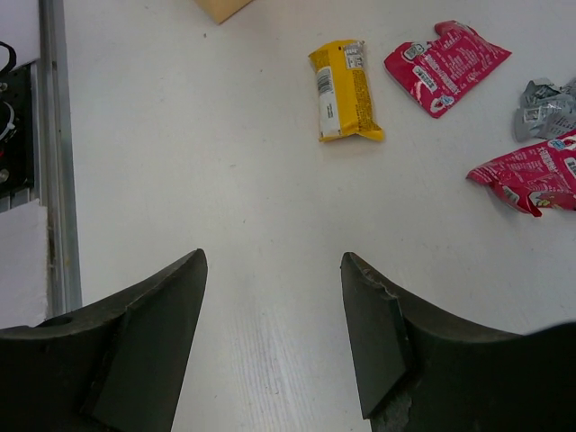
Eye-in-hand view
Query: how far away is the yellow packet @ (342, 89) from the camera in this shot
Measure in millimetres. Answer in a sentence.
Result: The z-distance from the camera to the yellow packet @ (342, 89) is 362 millimetres.
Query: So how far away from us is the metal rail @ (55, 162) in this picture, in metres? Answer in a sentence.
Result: Looking through the camera, the metal rail @ (55, 162) is about 0.461 metres away.
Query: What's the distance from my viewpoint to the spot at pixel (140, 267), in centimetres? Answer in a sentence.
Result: The range from the camera to the spot at pixel (140, 267) is 38.2 centimetres.
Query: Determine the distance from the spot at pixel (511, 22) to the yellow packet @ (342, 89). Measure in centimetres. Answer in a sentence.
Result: The segment joining the spot at pixel (511, 22) and the yellow packet @ (342, 89) has a length of 19.5 centimetres.
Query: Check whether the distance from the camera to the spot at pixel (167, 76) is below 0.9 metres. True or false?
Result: true
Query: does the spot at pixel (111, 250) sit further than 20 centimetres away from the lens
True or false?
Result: true
